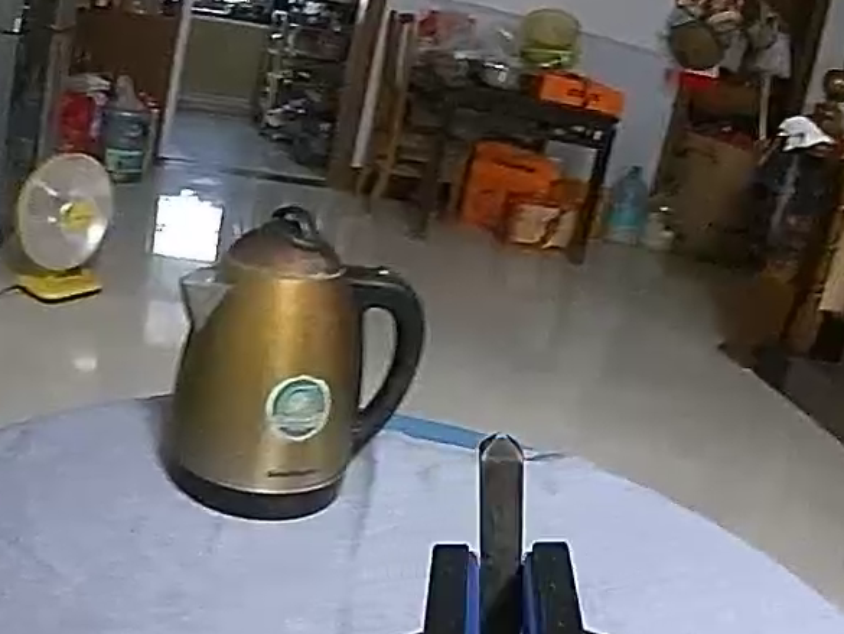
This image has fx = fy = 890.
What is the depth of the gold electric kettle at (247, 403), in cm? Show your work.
Actual span ≈ 22.6 cm
Opposite edges: (186, 493), (343, 264)
Span in pixels = sqrt((343 - 186)^2 + (493 - 264)^2) = 278 px
Depth = focal length * actual span / span in pixels = 890 * 22.6 / 278 = 72.4 cm
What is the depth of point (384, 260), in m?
3.714
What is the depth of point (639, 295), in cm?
419.1
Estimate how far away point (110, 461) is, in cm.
70.2
